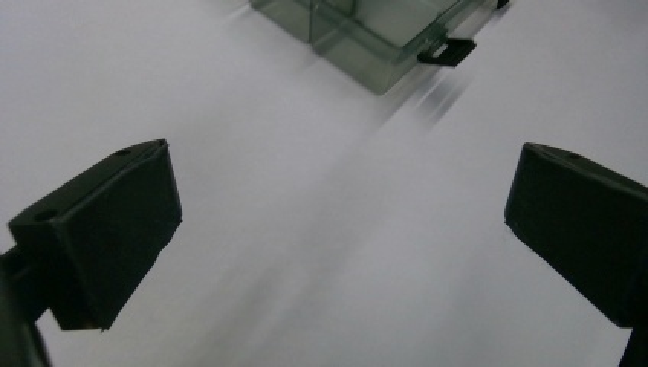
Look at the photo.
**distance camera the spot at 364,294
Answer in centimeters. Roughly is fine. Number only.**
16

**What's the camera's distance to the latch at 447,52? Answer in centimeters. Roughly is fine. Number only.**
20

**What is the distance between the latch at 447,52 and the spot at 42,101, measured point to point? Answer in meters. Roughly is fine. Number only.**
0.24

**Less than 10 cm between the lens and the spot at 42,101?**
no

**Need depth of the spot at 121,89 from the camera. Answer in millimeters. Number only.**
204

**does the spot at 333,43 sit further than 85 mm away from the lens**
yes

